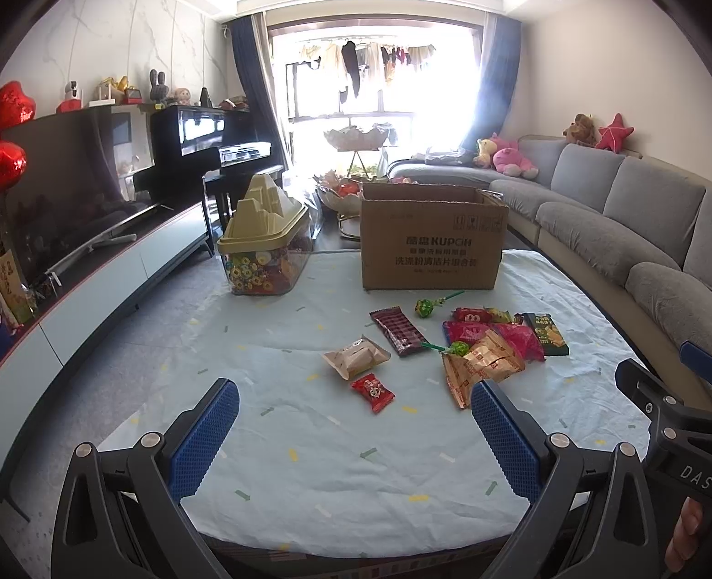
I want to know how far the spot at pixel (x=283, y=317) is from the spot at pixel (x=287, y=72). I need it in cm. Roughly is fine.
457
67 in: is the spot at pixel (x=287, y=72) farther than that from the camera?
Yes.
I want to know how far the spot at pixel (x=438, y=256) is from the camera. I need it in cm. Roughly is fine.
42
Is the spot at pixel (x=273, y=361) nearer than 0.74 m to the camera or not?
Yes.
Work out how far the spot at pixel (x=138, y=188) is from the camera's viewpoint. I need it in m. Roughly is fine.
1.48
